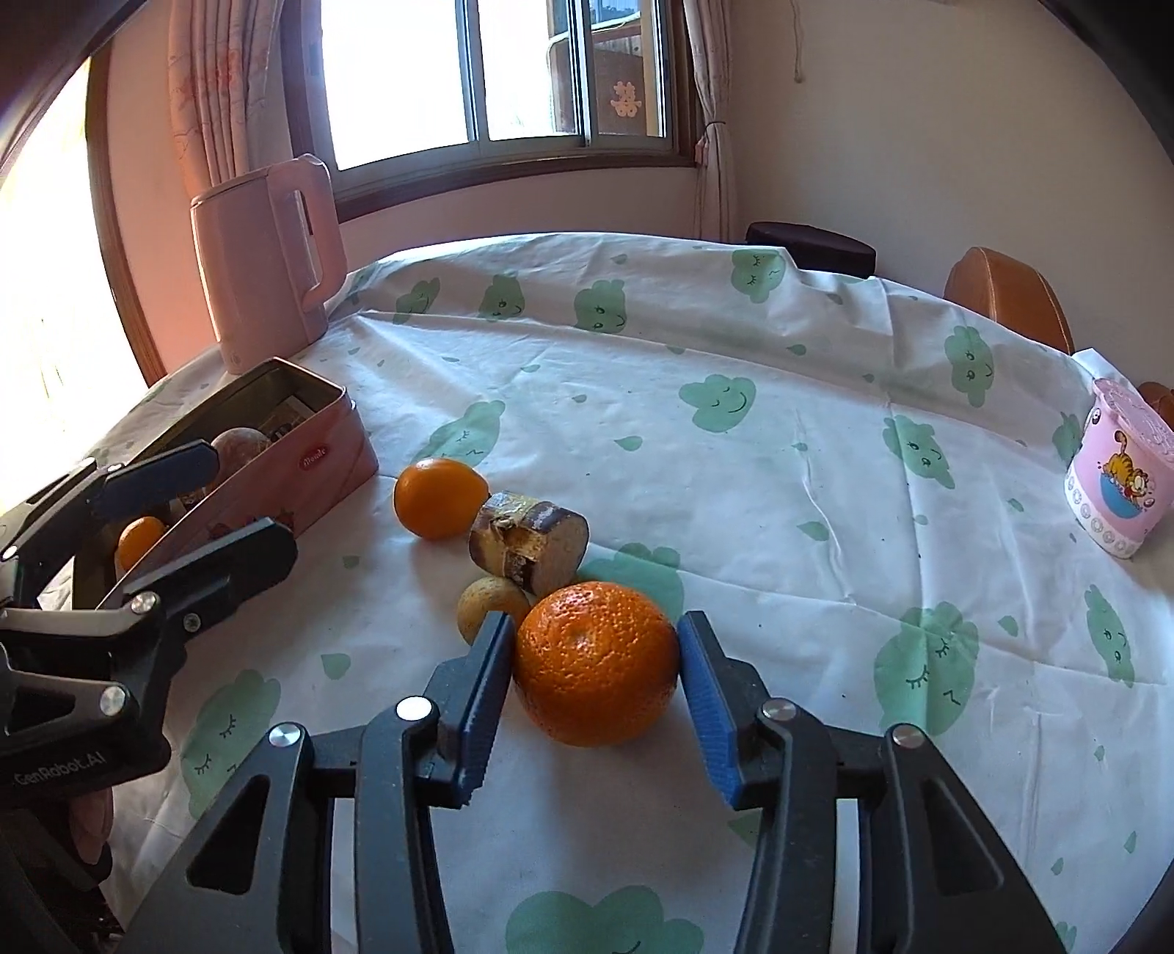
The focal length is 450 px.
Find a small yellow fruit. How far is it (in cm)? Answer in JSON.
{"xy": [490, 596], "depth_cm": 13.8}
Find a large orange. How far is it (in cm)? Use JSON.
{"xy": [596, 661], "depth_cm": 10.2}
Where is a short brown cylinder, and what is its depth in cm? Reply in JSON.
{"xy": [530, 541], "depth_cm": 14.4}
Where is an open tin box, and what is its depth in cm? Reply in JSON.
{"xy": [323, 448], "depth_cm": 18.9}
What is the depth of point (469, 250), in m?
0.369
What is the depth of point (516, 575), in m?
0.145
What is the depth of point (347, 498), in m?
0.210
